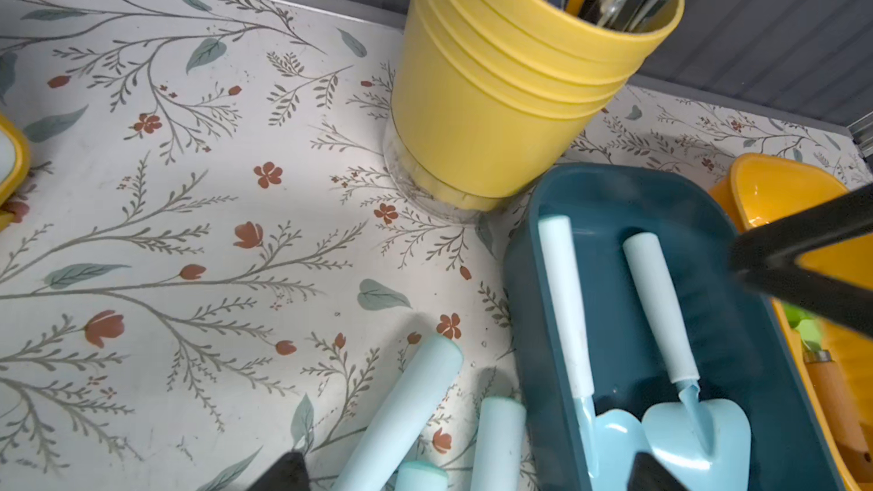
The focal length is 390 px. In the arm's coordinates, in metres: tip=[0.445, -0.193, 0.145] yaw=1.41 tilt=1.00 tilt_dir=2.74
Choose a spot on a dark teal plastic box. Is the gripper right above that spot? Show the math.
Dark teal plastic box: pixel (614, 201)
Where the gripper would land: (387, 471)
Offset right in the image ~ 0.143 m
Offset up in the image ~ 0.158 m
Image right, in the arm's axes = (cos(yaw), sin(yaw)) = (cos(1.41), sin(1.41)) = (0.160, 0.987)
Image up, in the arm's axes = (-sin(yaw), cos(yaw)) = (-0.987, 0.160)
Move = offset right * image right + offset up * image up = 0.143 * (0.160, 0.987) + 0.158 * (-0.987, 0.160) = (-0.133, 0.166) m
New position = tip + move = (0.445, -0.193) + (-0.133, 0.166) = (0.312, -0.027) m
Length of the move = sqrt((-0.133)**2 + 0.166**2) = 0.213 m
Lined up (within 0.02 m)? 0.213 >= 0.02, so no
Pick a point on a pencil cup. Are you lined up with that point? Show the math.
Pencil cup: pixel (509, 72)
Where the gripper would land: (387, 471)
Offset right in the image ~ 0.017 m
Offset up in the image ~ 0.132 m
Image right, in the arm's axes = (cos(yaw), sin(yaw)) = (cos(1.41), sin(1.41)) = (0.160, 0.987)
Image up, in the arm's axes = (-sin(yaw), cos(yaw)) = (-0.987, 0.160)
Move = offset right * image right + offset up * image up = 0.017 * (0.160, 0.987) + 0.132 * (-0.987, 0.160) = (-0.128, 0.038) m
New position = tip + move = (0.445, -0.193) + (-0.128, 0.038) = (0.317, -0.155) m
Length of the move = sqrt((-0.128)**2 + 0.038**2) = 0.134 m
Lined up (within 0.02 m)? 0.134 >= 0.02, so no
